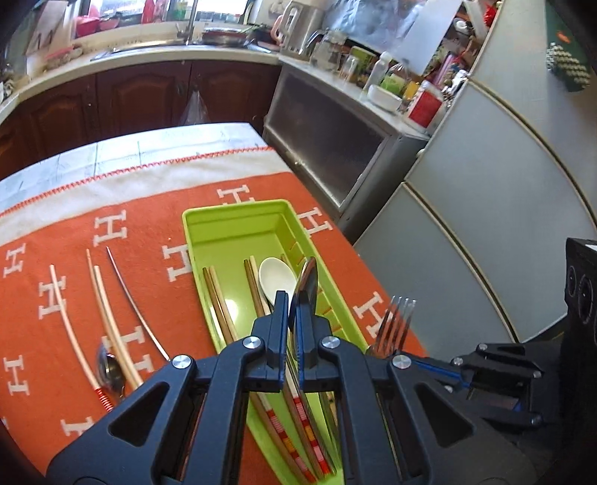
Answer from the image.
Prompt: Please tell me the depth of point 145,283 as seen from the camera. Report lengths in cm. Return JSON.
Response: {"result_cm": 19.2}

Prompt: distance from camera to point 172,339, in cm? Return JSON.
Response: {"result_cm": 17.1}

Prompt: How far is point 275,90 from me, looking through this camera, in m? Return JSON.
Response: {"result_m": 0.863}

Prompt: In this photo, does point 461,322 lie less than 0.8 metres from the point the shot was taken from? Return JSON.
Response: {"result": true}

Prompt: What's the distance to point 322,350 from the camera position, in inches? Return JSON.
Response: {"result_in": 3.0}

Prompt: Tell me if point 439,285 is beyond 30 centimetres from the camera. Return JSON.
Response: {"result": true}

